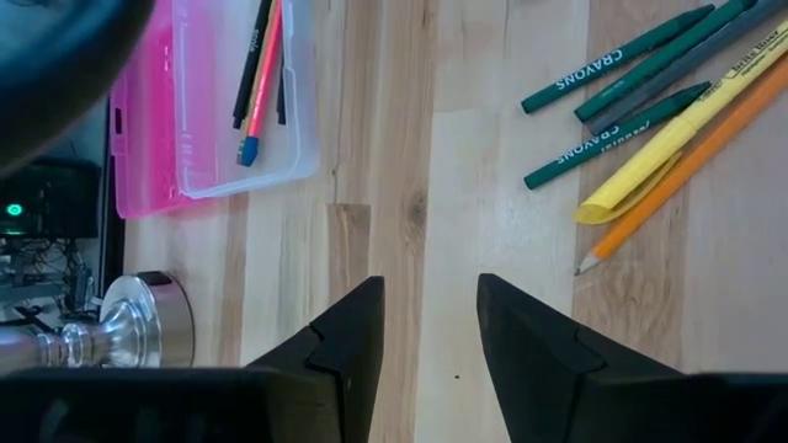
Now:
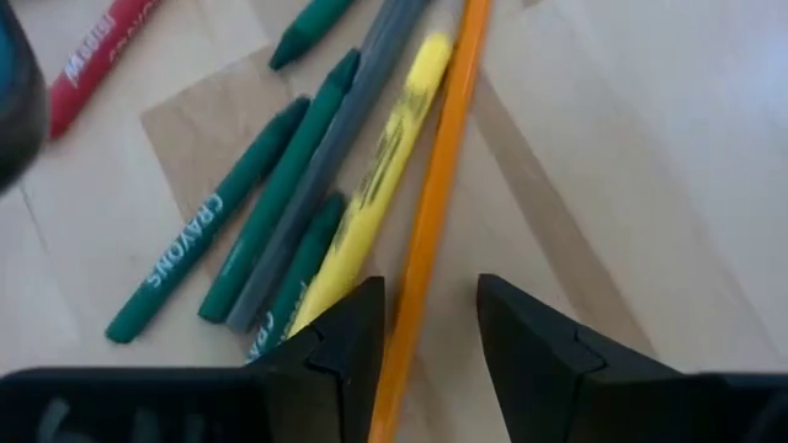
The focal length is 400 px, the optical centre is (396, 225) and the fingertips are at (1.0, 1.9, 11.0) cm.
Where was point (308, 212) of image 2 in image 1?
[670, 80]
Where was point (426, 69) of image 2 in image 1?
out of view
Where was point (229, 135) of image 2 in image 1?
[639, 15]
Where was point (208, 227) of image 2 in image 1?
[605, 67]
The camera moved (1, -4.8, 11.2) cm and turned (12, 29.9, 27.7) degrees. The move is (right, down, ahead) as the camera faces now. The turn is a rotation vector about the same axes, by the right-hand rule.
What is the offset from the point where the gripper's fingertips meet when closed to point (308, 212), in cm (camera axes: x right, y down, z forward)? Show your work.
In image 1: (670, 80)
Lens distortion: too large to triangulate
Depth by eye ≈ 11.4 cm
Right of the camera = (x - centre x) · depth / focal length = (308 - 396) · 11.4 / 400 = -2.5 cm
Down from the camera = (y - centre y) · depth / focal length = (212 - 225) · 11.4 / 400 = -0.4 cm
Offset = (right, down, depth) - fingertips = (-2.5, -0.4, 11.4) - (1.0, 1.9, 11.0) = (-3.5, -2.3, 0.4) cm
Between the fingers? no
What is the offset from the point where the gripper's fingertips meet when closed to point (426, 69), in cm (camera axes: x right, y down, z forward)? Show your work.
In image 1: out of view, so can't triangulate
Depth by eye ≈ 10.9 cm
Right of the camera = (x - centre x) · depth / focal length = (426 - 396) · 10.9 / 400 = 0.8 cm
Down from the camera = (y - centre y) · depth / focal length = (69 - 225) · 10.9 / 400 = -4.3 cm
Offset = (right, down, depth) - fingertips = (0.8, -4.3, 10.9) - (1.0, 1.9, 11.0) = (-0.2, -6.2, -0.1) cm
Between the fingers? no
